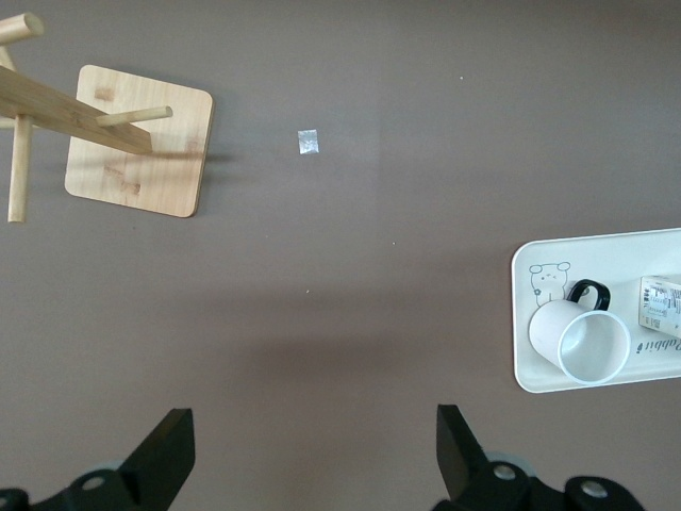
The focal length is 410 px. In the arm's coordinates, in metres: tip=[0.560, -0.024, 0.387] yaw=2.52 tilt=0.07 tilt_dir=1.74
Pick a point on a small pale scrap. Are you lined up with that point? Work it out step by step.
Small pale scrap: at (309, 143)
Spot straight below the gripper: (321, 266)
Error right in the picture ≈ -0.012 m
Error up in the picture ≈ 0.160 m
Picture right, in the arm's axes = (cos(yaw), sin(yaw)) = (cos(2.52), sin(2.52)) = (-0.813, 0.582)
Picture up, in the arm's axes = (-sin(yaw), cos(yaw)) = (-0.582, -0.813)
Move = error right · picture right + error up · picture up = -0.012 · (-0.813, 0.582) + 0.160 · (-0.582, -0.813) = (-0.083, -0.137) m
Target = tip + move = (0.560, -0.024) + (-0.083, -0.137) = (0.477, -0.161) m
Distance to move = √((-0.083)² + (-0.137)²) = 0.160 m
Lined up (within 0.02 m)? 0.160 ≥ 0.02, so no
